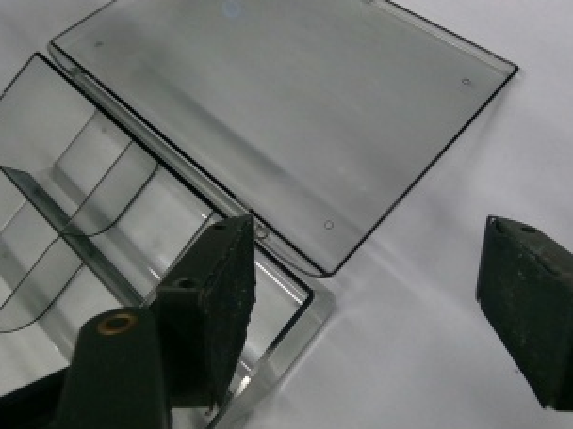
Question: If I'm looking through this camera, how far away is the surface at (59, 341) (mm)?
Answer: Estimated at 221 millimetres.

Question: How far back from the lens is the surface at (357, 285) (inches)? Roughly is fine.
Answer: 7 inches from the camera.

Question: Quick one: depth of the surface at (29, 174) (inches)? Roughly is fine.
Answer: 9 inches or so.

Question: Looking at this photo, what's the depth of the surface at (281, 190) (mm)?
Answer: Looks like 196 millimetres.

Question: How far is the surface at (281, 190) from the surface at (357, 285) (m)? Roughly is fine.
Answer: Estimated: 0.06 metres.

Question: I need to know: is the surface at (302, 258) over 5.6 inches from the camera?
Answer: Yes

